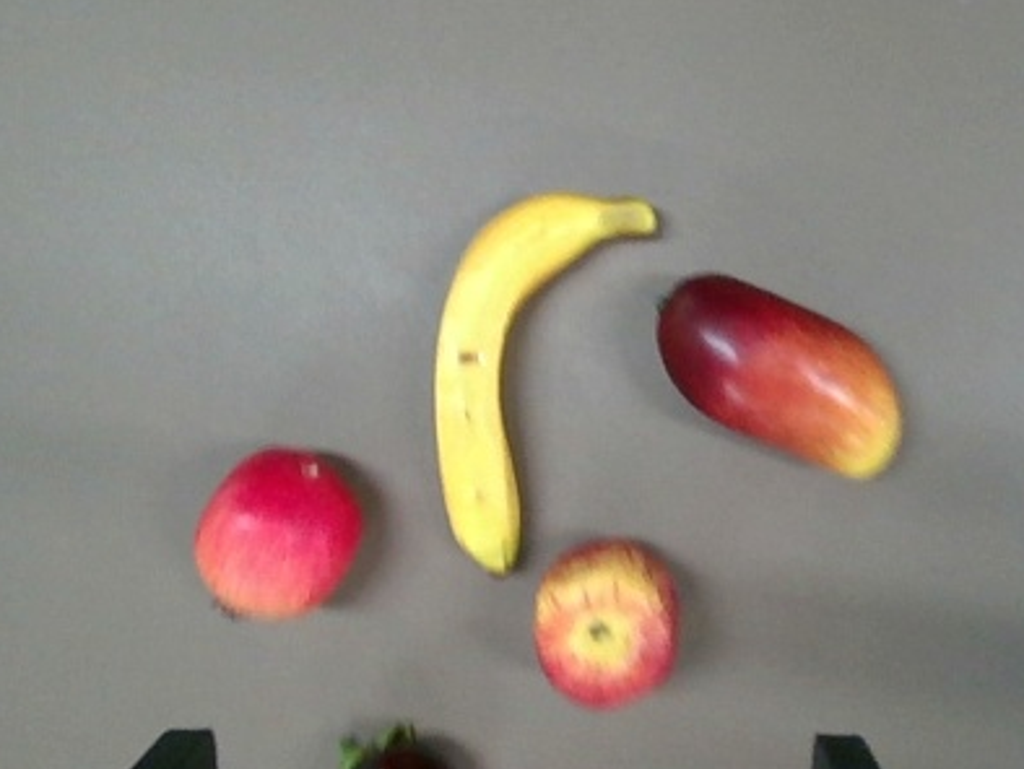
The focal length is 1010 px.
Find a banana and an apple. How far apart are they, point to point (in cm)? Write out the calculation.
Banana: at (476, 383), depth ≈ 47.3 cm
Apple: at (606, 624), depth ≈ 44.3 cm
Offset across the image ≈ 12.2 cm
Depth offset = 47.3 − 44.3 = 3.0 cm
Straight-line distance = √(offset across the image² + depth offset²) = √(12.2² + 3.0²) = 12.6 cm
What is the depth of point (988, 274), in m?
0.477
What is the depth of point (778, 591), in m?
0.496
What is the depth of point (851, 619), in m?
0.493
